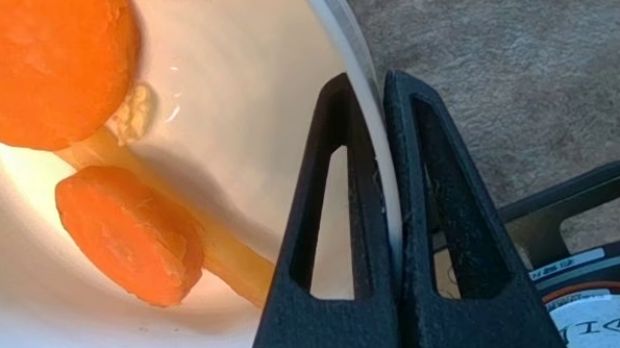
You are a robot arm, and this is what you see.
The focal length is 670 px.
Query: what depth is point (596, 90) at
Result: about 0.777 m
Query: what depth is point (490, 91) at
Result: about 0.803 m
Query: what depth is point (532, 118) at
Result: about 0.803 m
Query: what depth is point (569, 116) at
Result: about 0.794 m
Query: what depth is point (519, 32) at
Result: about 0.773 m
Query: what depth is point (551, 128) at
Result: about 0.803 m
